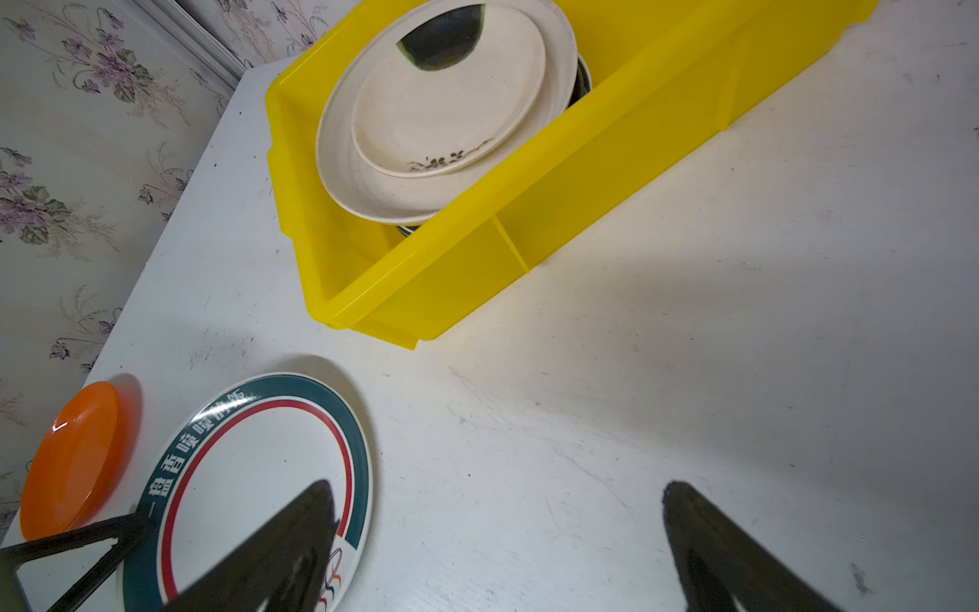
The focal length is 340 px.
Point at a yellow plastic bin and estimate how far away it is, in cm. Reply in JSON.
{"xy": [685, 60], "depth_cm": 15.6}
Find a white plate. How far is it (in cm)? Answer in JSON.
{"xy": [450, 90], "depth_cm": 26.7}
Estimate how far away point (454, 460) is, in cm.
22.8
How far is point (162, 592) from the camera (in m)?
0.271
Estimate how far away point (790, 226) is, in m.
0.199
